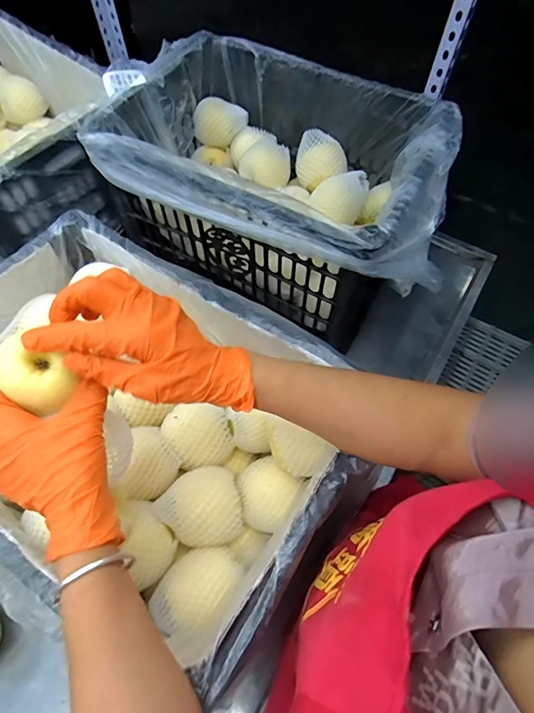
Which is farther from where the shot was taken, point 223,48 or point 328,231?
point 223,48

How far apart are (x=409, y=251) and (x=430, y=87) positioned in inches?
11.66

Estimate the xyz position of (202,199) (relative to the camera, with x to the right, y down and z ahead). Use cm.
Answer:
(-8.9, -21.6, 57.7)

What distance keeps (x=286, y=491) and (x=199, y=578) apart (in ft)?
0.430

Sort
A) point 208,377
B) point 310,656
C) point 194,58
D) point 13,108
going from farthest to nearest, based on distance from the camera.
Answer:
point 13,108 > point 194,58 > point 208,377 > point 310,656

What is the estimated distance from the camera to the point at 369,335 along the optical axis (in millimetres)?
751

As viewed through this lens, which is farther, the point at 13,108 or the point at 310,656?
the point at 13,108

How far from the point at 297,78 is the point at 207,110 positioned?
0.183 meters

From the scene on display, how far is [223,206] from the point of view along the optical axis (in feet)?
1.883

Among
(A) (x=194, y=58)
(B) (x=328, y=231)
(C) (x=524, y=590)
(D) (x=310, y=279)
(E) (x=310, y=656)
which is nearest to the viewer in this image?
(C) (x=524, y=590)

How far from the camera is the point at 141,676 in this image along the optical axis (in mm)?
289

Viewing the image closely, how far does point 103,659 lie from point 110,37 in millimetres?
1081

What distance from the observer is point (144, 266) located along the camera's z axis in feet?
1.702

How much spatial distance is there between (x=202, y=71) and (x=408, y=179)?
1.441 ft

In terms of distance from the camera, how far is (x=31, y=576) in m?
0.350

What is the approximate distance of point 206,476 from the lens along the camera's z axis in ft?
1.646

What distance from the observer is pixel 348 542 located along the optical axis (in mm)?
416

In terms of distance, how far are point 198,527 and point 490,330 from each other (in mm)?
823

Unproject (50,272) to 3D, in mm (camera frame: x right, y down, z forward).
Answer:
(-290, -112, 561)

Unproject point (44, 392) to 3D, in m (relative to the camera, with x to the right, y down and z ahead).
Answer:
(-0.180, 0.029, 0.338)

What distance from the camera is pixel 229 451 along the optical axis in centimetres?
53.7

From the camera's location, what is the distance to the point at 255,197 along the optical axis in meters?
0.543

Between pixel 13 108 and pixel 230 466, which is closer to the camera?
pixel 230 466
